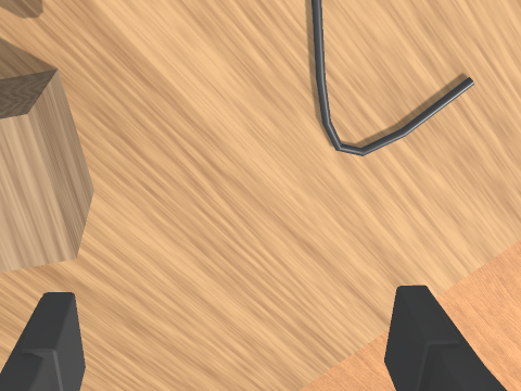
(1) left or right of the jaws: the spot at [484, 148]
Return JSON.
Solution: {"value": "right"}
(2) How far do I need to slide sideways to line up with the spot at [104, 104] (m)? Return JSON. Use signs: + is right.
Solution: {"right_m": -0.04}
(3) Please report the left/right offset of the spot at [36, 177] from the gripper. Use m. Return JSON. Use signs: + is right.
Solution: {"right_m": -0.06}
(4) How much does the wrist need to advance for the fingertips to be even with the spot at [484, 148] (m)? Return JSON.
Solution: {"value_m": 0.11}
(5) How far back from the lens is the spot at [104, 104] (m)? Return JSON.
Solution: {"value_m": 0.21}
(6) What is the forward (approach-axis) distance from the jaw tips to the spot at [36, 177] (m)? Return JSON.
Solution: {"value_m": 0.05}
